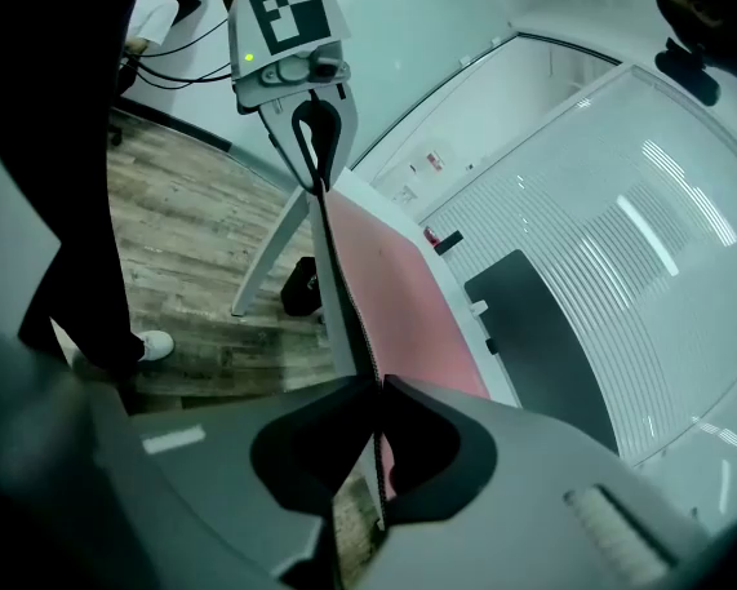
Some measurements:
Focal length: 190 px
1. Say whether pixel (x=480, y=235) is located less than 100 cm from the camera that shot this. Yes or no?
Yes.
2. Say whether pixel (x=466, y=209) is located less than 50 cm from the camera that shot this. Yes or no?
No.
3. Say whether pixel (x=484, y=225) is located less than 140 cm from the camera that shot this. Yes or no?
Yes.
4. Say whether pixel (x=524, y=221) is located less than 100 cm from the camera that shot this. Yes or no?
Yes.
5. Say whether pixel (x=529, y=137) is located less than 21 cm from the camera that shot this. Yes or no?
No.
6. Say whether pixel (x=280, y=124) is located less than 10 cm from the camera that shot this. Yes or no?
No.
